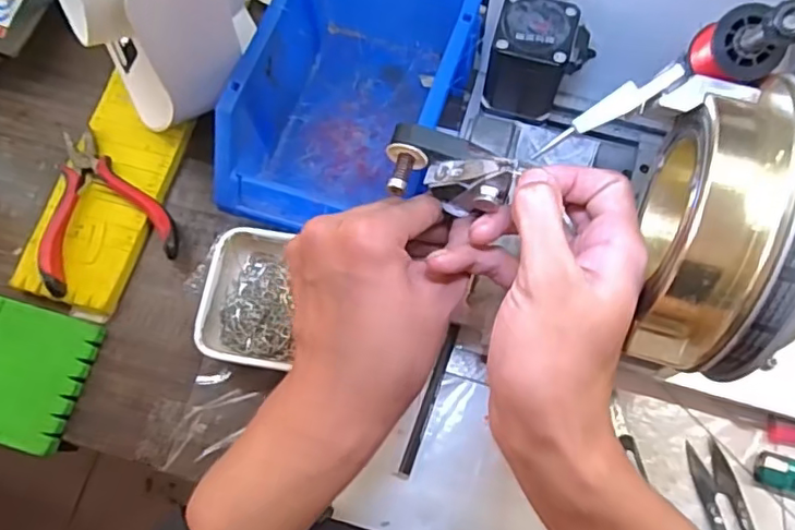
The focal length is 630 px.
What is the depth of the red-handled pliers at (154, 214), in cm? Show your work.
Edge pixels: (65, 136), (65, 297)
Real span across the line of sight ≈ 10.5 cm
Span in pixels = 297 − 136 = 161 px
Depth = focal length × real span ÷ span in pixels = 630 × 10.5 ÷ 161 = 41.1 cm
